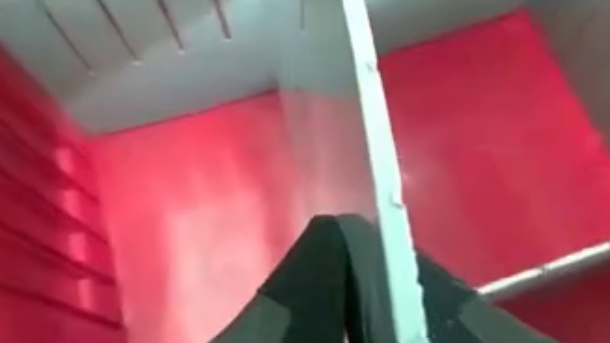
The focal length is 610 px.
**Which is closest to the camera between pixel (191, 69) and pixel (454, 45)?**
pixel (191, 69)

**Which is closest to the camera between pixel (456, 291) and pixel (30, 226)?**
pixel (456, 291)

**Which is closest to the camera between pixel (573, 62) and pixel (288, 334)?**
pixel (288, 334)

